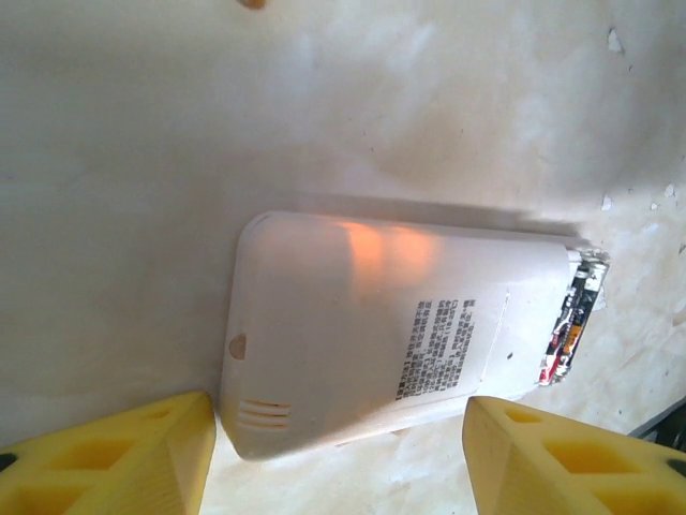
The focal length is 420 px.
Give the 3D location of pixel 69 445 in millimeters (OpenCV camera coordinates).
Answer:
(-43, 30, 68)

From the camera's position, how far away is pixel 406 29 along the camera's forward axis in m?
0.091

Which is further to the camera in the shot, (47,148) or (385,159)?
(385,159)

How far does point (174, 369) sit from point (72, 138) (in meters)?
0.048

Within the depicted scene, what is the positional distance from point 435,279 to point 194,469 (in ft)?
0.208

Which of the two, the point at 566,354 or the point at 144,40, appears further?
the point at 566,354

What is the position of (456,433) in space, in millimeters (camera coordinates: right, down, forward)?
(43, 61, 149)

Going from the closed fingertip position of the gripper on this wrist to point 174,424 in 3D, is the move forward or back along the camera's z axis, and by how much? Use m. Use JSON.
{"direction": "back", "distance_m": 0.019}

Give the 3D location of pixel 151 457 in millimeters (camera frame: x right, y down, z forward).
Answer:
(-28, 30, 65)

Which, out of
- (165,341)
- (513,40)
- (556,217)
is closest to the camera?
(165,341)

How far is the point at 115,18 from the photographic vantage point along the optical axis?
0.213ft

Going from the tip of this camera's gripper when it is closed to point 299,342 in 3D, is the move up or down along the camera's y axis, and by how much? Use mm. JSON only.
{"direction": "up", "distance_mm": 18}

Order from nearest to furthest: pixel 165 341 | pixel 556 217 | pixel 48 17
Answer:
pixel 48 17, pixel 165 341, pixel 556 217

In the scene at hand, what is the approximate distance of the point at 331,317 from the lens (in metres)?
0.084

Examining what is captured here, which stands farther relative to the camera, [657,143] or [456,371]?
[657,143]

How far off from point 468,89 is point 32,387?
11.4cm

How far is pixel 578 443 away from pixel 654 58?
140 mm

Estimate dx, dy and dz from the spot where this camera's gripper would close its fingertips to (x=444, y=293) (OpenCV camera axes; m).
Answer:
(0.024, -0.027, 0.003)

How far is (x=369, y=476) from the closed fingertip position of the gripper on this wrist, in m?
0.051

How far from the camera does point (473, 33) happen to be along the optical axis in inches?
3.96

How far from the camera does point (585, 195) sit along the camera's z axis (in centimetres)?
14.6

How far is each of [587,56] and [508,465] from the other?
118 mm

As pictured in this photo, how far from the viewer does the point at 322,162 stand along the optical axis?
0.298 feet

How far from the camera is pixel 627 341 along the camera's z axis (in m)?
0.201

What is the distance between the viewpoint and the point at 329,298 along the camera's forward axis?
83mm

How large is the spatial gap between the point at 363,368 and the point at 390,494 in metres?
0.074

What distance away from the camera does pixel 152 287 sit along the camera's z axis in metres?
0.080
